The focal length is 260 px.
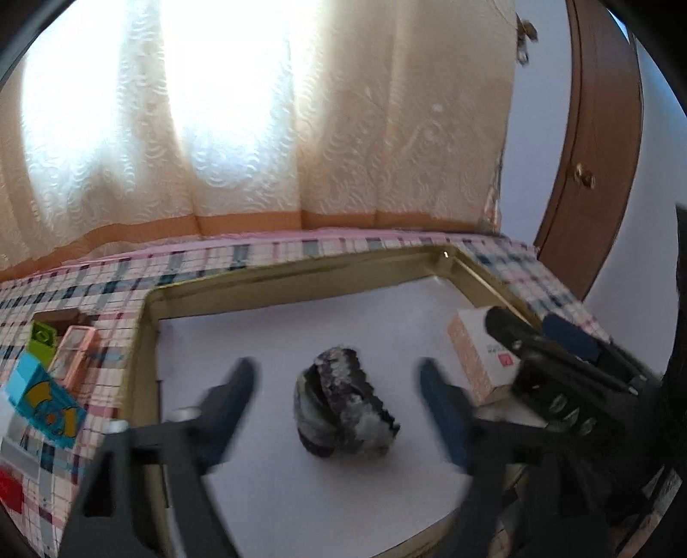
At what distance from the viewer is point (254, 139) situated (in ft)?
0.815

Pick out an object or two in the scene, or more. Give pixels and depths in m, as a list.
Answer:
- gold-rimmed tray [145, 326]: 0.149 m
- dark sequined hair clip [343, 412]: 0.124 m

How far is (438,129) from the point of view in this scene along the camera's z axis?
0.280 meters

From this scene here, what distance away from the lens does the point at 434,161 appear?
31.5 cm

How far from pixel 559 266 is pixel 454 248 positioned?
678 mm

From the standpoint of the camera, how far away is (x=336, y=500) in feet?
0.364

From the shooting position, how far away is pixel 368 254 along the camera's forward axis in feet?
0.746

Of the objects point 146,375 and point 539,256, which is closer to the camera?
point 146,375

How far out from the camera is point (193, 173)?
10.37 inches

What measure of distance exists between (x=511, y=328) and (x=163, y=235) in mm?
393

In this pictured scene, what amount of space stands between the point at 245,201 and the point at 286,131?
0.102 meters

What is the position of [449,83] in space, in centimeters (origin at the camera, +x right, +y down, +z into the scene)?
(14.6, -26.9, 23.2)

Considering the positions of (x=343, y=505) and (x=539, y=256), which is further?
(x=539, y=256)

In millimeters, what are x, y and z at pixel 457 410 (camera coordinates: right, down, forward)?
(39, 38, 72)

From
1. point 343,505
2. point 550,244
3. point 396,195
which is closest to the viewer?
point 343,505

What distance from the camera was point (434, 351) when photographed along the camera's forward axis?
197 millimetres

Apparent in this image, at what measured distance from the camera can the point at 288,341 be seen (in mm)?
196

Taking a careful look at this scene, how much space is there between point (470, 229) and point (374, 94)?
11.45 inches
